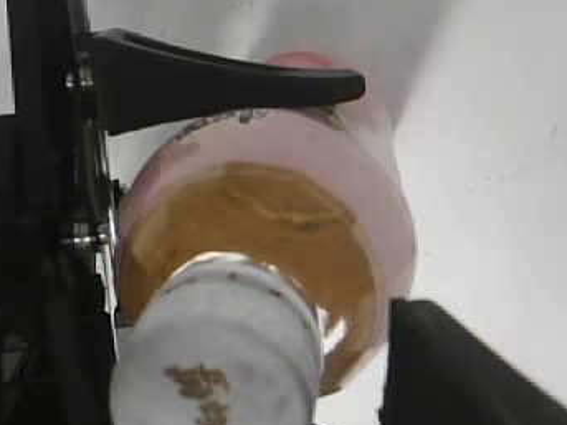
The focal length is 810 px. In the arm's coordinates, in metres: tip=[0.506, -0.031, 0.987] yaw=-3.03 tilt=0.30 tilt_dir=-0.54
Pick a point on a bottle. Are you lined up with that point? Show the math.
Bottle: at (268, 247)
Going straight down, the gripper lands at: (196, 363)
Error right in the image ≈ 0.007 m
Error up in the image ≈ 0.012 m
Image right, in the arm's axes = (cos(yaw), sin(yaw)) = (cos(-3.03), sin(-3.03)) = (-0.994, -0.111)
Image up, in the arm's axes = (-sin(yaw), cos(yaw)) = (0.111, -0.994)
Move = error right × image right + error up × image up = 0.007 × (-0.994, -0.111) + 0.012 × (0.111, -0.994) = (-0.006, -0.013) m
Target = tip + move = (0.506, -0.031) + (-0.006, -0.013) = (0.500, -0.044) m
Distance to move = √((-0.006)² + (-0.013)²) = 0.014 m
Lined up (within 0.02 m)? 0.014 < 0.02, so yes
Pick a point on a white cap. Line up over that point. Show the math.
White cap: at (217, 379)
Going straight down, the gripper lands at: (196, 363)
Error right in the image ≈ 0.005 m
Error up in the image ≈ 0.003 m
Image right, in the arm's axes = (cos(yaw), sin(yaw)) = (cos(-3.03), sin(-3.03)) = (-0.994, -0.111)
Image up, in the arm's axes = (-sin(yaw), cos(yaw)) = (0.111, -0.994)
Move = error right × image right + error up × image up = 0.005 × (-0.994, -0.111) + 0.003 × (0.111, -0.994) = (-0.005, -0.004) m
Target = tip + move = (0.506, -0.031) + (-0.005, -0.004) = (0.501, -0.035) m
Distance to move = √((-0.005)² + (-0.004)²) = 0.006 m
Already lined up (within 0.02 m)? 0.006 < 0.02, so yes
